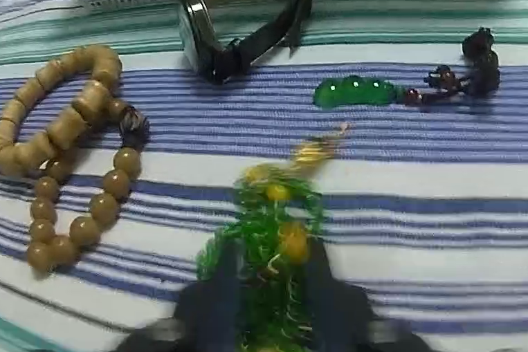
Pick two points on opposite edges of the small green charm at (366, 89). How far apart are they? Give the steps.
Actual span ≈ 3.4 cm
Endpoints: (314, 93), (398, 88)
Span in pixels = √((398 - 314)² + (93 - 88)²) = 84 px
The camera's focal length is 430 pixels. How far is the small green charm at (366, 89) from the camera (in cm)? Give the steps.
Depth = focal length × actual span / span in pixels = 430 × 3.4 / 84 = 17.4 cm
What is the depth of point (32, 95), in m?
0.21
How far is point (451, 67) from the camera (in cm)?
16.8
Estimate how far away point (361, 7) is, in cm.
20.9
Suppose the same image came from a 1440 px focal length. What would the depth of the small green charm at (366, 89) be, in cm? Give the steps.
Depth = focal length × actual span / span in pixels = 1440 × 3.4 / 84 = 58.3 cm
